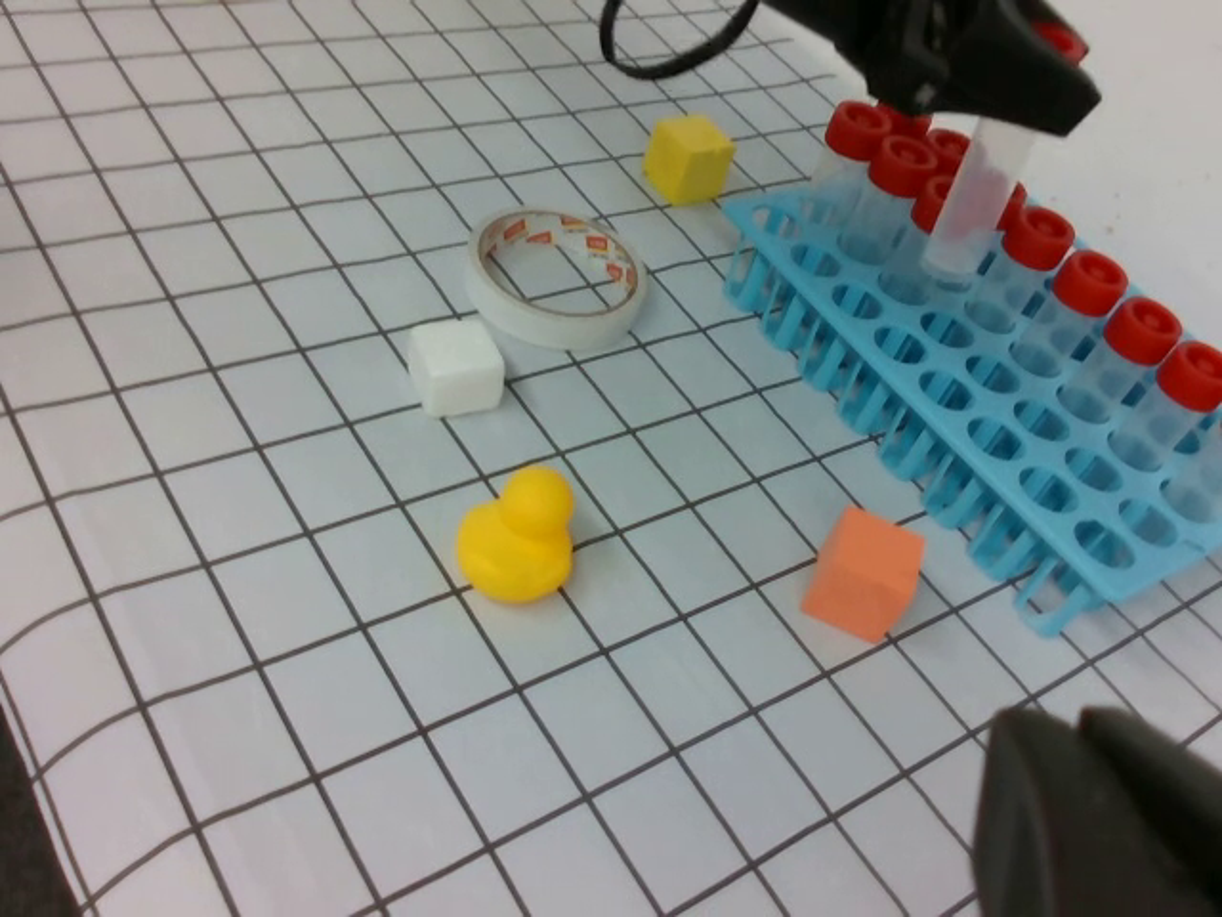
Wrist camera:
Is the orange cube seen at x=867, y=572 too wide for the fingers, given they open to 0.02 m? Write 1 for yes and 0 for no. 1
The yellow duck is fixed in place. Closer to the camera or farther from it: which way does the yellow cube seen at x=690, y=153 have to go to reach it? closer
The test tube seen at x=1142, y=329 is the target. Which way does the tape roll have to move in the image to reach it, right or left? right
